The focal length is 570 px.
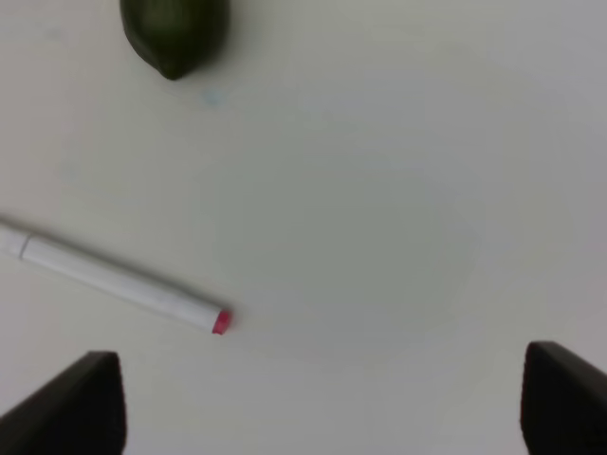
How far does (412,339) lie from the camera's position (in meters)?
0.30

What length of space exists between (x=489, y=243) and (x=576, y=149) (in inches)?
2.62

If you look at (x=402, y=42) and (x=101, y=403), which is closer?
(x=101, y=403)

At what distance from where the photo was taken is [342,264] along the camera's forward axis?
303mm

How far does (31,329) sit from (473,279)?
23.7 centimetres

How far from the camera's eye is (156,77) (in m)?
0.32

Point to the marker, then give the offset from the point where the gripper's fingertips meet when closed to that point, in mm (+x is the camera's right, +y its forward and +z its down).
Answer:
[114, 279], offset (-103, 182, -5)

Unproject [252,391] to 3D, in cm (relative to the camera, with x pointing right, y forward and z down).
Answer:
(-2.6, 30.2, 8.4)

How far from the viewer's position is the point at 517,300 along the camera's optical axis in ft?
0.98

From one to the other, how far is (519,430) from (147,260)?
0.21 metres

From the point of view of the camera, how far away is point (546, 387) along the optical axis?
0.353 ft

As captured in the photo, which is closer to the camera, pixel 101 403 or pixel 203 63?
pixel 101 403

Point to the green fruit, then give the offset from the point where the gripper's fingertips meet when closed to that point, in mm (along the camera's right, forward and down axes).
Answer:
(175, 28), offset (-63, 149, -125)

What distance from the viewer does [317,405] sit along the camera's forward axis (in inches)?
11.81

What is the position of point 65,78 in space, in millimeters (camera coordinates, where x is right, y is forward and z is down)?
(-130, 320, -85)

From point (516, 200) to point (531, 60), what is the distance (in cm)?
7.6

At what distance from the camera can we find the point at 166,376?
12.00 inches

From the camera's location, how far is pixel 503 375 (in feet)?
0.97
